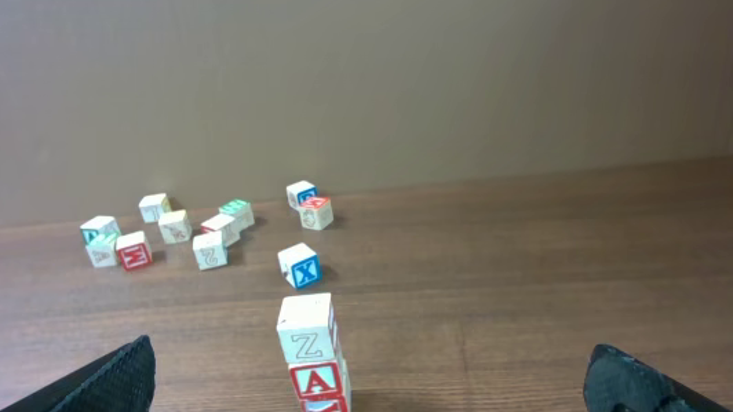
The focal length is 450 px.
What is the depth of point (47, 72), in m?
0.571
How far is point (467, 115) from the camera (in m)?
0.596
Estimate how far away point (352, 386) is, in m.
0.323
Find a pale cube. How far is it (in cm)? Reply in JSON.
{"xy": [211, 251], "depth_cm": 48.3}
